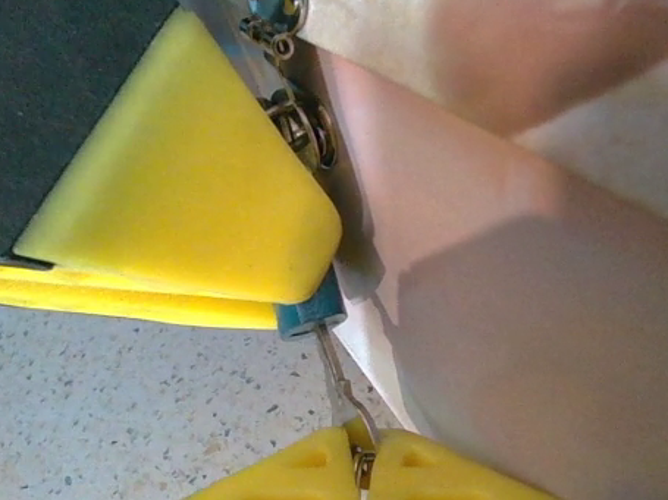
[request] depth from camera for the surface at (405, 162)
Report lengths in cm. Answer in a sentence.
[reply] It's 7.4 cm away.
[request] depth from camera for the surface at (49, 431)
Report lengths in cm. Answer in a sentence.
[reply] It's 23.3 cm away.
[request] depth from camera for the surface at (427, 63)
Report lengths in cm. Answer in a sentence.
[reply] It's 6.0 cm away.
